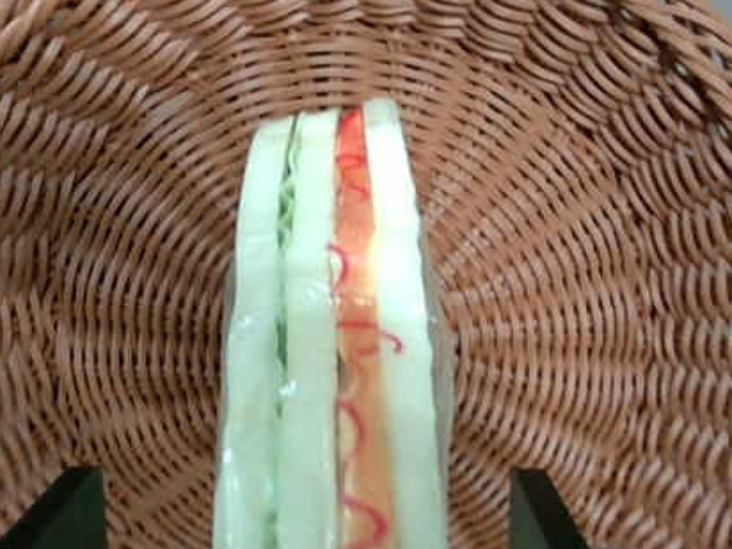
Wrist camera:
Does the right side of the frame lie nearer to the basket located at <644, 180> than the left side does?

yes

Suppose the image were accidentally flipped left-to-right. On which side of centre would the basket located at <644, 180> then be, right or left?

left

